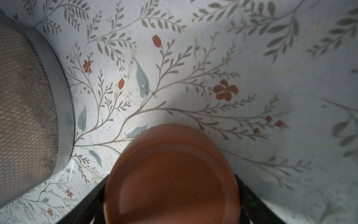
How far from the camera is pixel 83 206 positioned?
2.59 inches

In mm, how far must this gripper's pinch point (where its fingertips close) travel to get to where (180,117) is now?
46

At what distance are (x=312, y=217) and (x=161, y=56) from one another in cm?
14.6

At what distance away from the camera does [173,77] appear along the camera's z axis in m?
0.101

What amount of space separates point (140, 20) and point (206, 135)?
0.102 metres

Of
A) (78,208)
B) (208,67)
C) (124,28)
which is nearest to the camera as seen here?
(78,208)

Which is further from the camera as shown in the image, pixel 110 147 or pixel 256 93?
pixel 110 147

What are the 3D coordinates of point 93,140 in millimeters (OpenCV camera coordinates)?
(-94, 33, 149)

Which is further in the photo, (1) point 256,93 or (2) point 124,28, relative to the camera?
(2) point 124,28

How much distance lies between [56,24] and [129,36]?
0.103m

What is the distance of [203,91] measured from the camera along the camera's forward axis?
0.309 feet

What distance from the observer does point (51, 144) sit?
0.138 meters

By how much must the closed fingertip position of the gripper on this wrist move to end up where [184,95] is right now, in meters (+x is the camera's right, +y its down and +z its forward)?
(0.008, -0.062, 0.005)

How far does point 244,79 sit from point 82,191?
236 mm

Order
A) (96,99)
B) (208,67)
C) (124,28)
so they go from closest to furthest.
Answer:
(208,67) → (124,28) → (96,99)

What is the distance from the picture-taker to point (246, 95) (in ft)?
0.276

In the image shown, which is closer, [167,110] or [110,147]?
[167,110]

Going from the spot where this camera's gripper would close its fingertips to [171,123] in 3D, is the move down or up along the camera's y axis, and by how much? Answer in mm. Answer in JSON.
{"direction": "up", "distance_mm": 40}

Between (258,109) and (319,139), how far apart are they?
0.115 feet

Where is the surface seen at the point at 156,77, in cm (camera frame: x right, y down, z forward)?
(-1.5, -2.6, 10.7)

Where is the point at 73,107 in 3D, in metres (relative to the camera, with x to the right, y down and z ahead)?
(-0.123, -0.003, 0.154)

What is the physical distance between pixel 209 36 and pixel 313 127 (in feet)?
0.271

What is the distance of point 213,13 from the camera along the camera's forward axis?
3.30 inches

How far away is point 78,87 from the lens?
5.69 inches

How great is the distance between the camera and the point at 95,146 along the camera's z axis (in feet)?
0.492

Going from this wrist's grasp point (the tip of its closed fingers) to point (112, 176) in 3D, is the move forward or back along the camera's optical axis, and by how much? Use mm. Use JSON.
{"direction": "back", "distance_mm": 24}

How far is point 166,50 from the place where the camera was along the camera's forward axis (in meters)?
0.100
